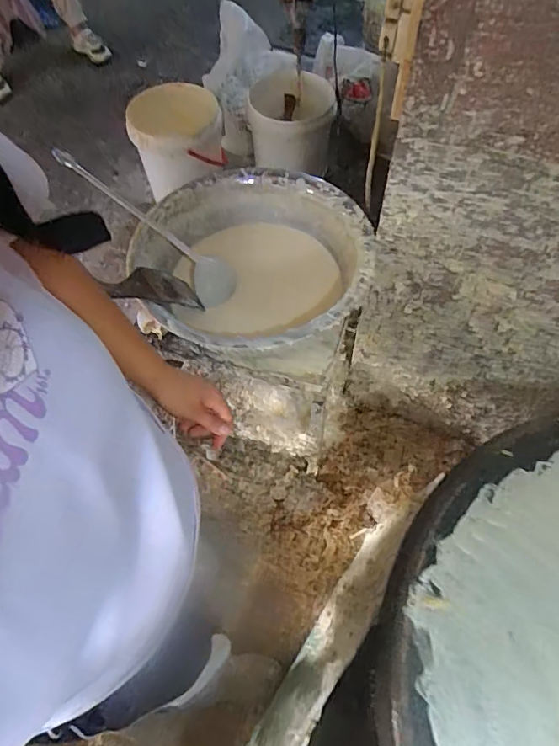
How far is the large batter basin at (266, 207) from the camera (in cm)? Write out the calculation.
Edge pixels: (127, 256), (374, 256)
True size: about 45.6 cm
Size in pixels = 374 - 127 = 247 px
Focal length: about 500 px
Distance = focal length * true size / size in pixels = 500 * 45.6 / 247 = 92.3 cm
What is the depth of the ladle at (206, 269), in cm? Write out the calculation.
Edge pixels: (54, 148), (214, 307)
True size: about 41.3 cm
Size in pixels = sqrt((214 - 54)^2 + (307 - 148)^2) = 226 px
Distance = focal length * true size / size in pixels = 500 * 41.3 / 226 = 91.4 cm
